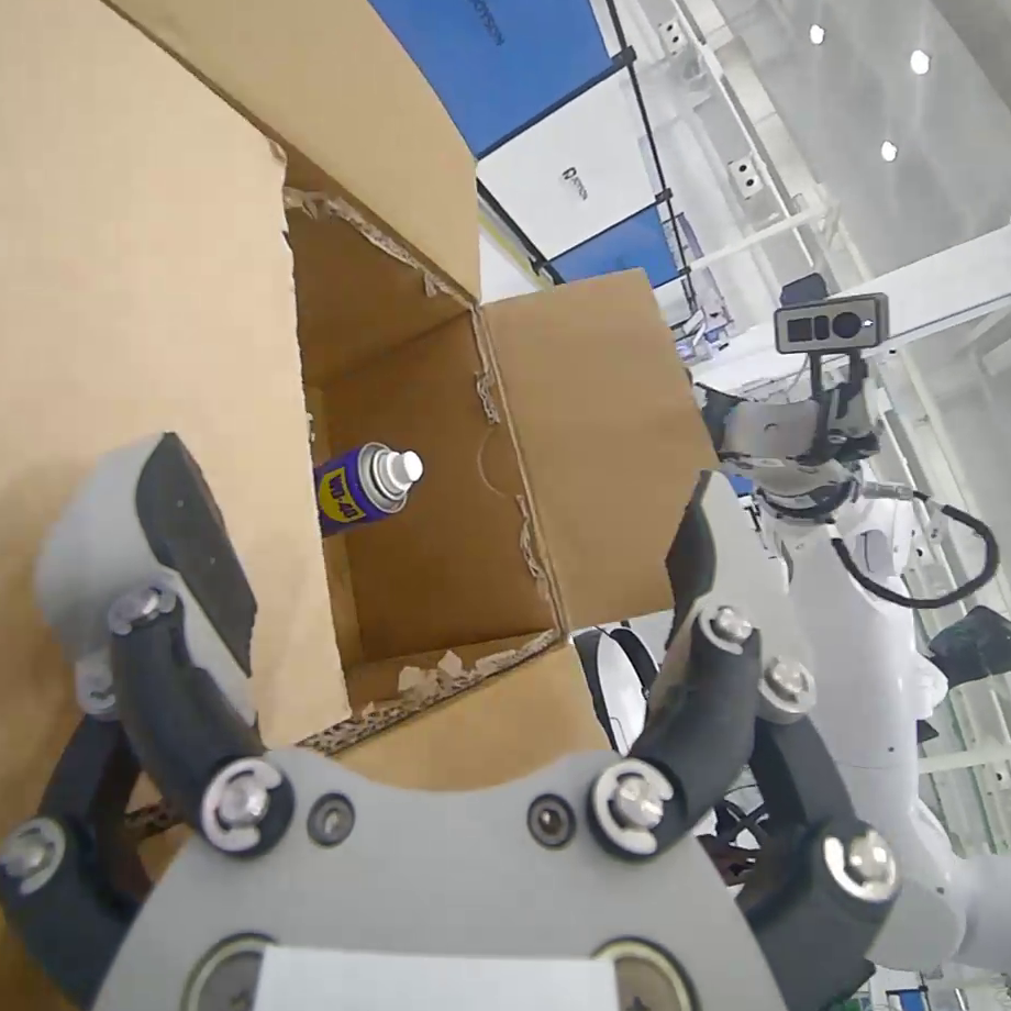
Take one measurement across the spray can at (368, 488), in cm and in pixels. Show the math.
Real span ≈ 4.5 cm
Opposite edges: (354, 447), (379, 520)
Span in the image = √((379 − 354)² + (520 − 447)²) = 77 px
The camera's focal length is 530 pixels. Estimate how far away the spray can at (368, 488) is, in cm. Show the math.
Depth = focal length × real span / span in the image = 530 × 4.5 / 77 = 31.0 cm
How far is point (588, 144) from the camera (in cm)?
303.8
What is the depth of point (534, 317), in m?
0.370
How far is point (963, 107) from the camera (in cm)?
550.9
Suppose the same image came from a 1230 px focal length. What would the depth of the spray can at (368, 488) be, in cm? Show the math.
Depth = focal length × real span / span in the image = 1230 × 4.5 / 77 = 71.9 cm
